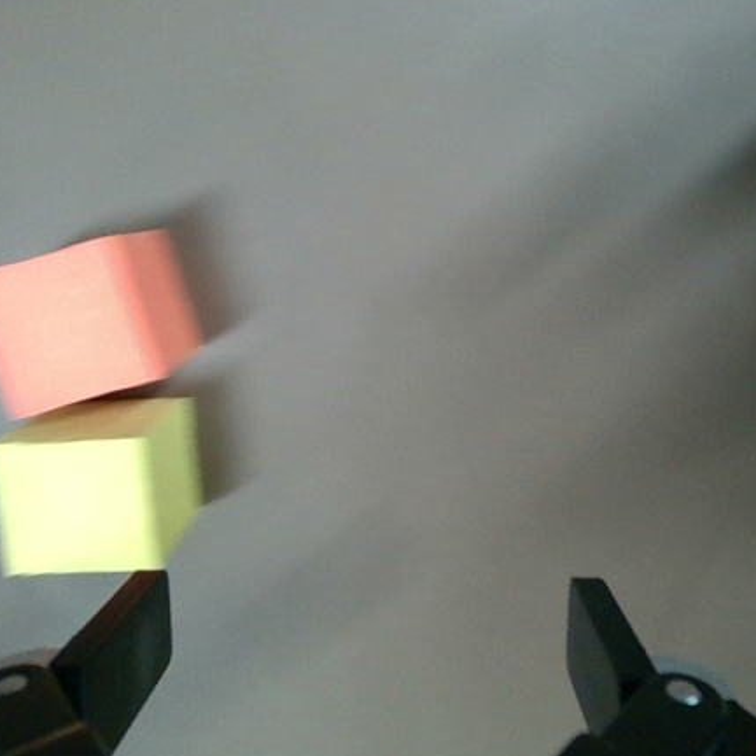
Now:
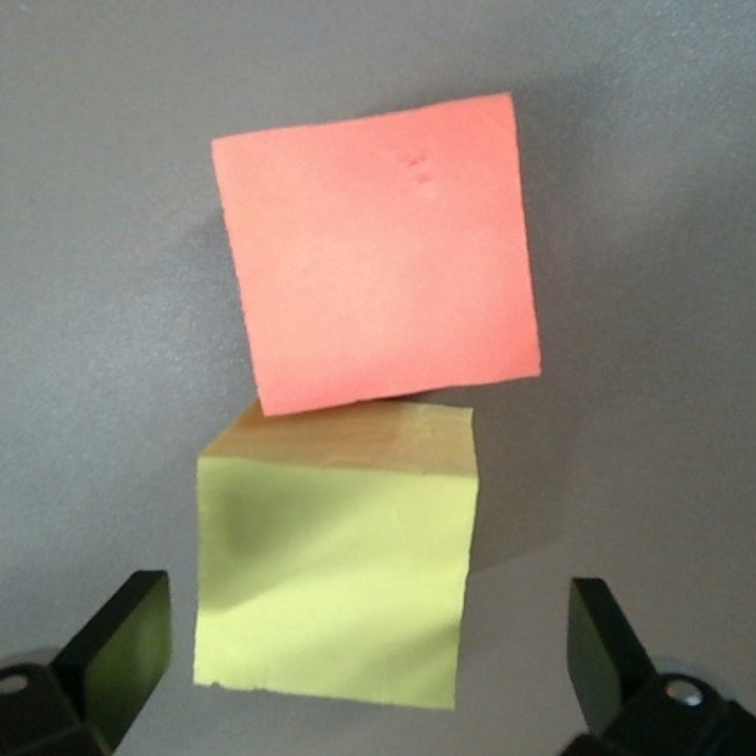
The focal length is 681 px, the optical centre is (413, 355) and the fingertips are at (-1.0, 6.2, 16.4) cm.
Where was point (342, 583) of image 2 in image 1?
[84, 505]
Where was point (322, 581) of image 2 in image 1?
[76, 505]
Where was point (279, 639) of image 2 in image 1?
[57, 542]
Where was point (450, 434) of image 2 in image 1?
[154, 415]
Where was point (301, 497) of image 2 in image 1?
[50, 461]
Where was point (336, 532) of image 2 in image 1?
[74, 477]
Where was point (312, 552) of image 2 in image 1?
[66, 489]
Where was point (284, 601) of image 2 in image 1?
[56, 519]
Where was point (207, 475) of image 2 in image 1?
out of view
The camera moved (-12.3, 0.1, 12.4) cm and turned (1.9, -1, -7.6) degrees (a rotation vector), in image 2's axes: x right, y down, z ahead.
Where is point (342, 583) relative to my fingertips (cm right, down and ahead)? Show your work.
Match in image 1: (84, 505)
Lens distortion: small
With the camera's turn undone = (84, 505) rotated by (-1.9, 1, 7.6) degrees = (78, 483)
Disparity in x = 78 - 342 = -264 px
Pixels from centre = 78 - 413 = -335 px
Depth = (focal length * move right - pixels from centre * move ahead) / disparity = (681 * (-12.3) - (-335) * 12.4) / (-264) = (-8376.3 - (-4154)) / (-264) = -4222.3 / (-264) = 16.0 cm
Right of the camera = (x - centre x) * depth / focal length = (342 - 413) * 16.0 / 681 = -1.7 cm
Down from the camera = (y - centre y) * depth / focal length = (583 - 355) * 16.0 / 681 = 5.4 cm
Offset = (right, down, depth) - fingertips = (-1.7, 5.4, 16.0) - (-1.0, 6.2, 16.4) = (-0.7, -0.8, -0.4) cm
Between the fingers? yes
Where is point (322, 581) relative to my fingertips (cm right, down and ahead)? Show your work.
Match in image 1: (76, 505)
Lens distortion: small
With the camera's turn undone = (76, 505) rotated by (-1.9, 1, 7.6) degrees = (70, 482)
Disparity in x = 70 - 322 = -252 px
Pixels from centre = 70 - 413 = -343 px
Depth = (focal length * move right - pixels from centre * move ahead) / disparity = (681 * (-12.3) - (-343) * 12.4) / (-252) = (-8376.3 - (-4253.2)) / (-252) = -4123.1 / (-252) = 16.4 cm
Right of the camera = (x - centre x) * depth / focal length = (322 - 413) * 16.4 / 681 = -2.2 cm
Down from the camera = (y - centre y) * depth / focal length = (581 - 355) * 16.4 / 681 = 5.4 cm
Offset = (right, down, depth) - fingertips = (-2.2, 5.4, 16.4) - (-1.0, 6.2, 16.4) = (-1.2, -0.8, 0.0) cm
Between the fingers? yes
